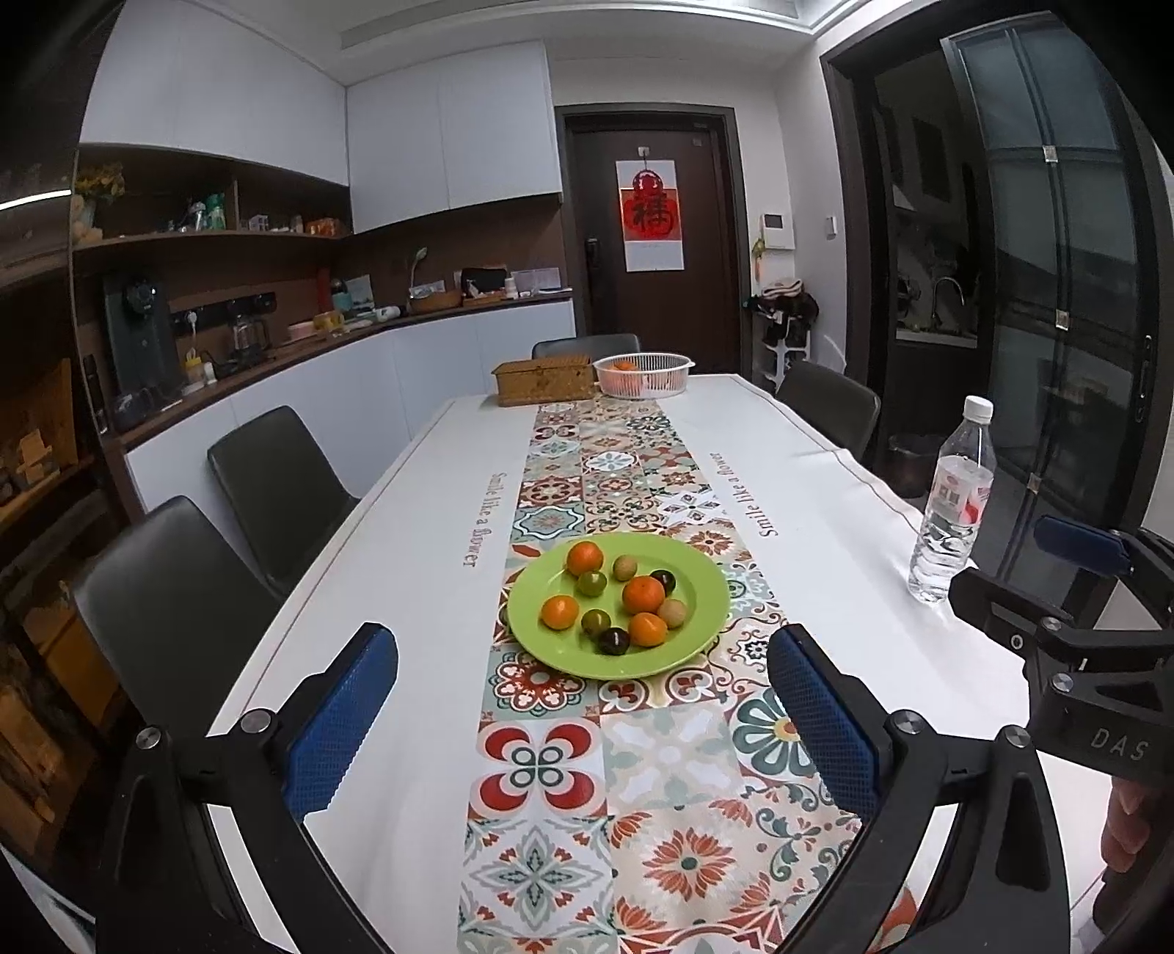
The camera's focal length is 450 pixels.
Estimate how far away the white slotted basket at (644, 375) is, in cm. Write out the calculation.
True size ≈ 24.1 cm
Edge pixels: (596, 375), (688, 375)
Apparent size = 688 - 596 = 92 px
Depth = focal length × true size / apparent size = 450 × 24.1 / 92 = 117.9 cm
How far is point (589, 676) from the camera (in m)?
0.354
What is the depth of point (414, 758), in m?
0.307
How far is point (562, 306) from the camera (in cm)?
197.5
